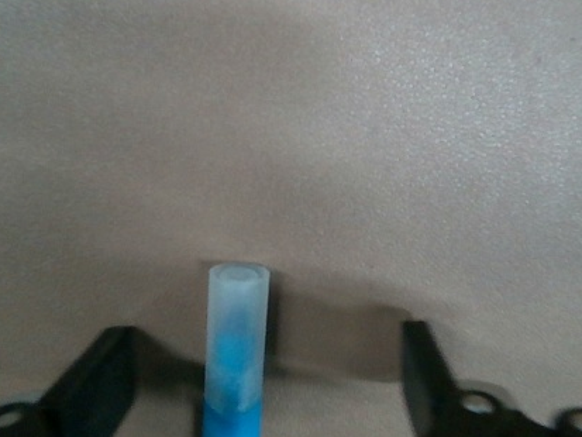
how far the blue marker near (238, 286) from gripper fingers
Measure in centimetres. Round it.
~4 centimetres
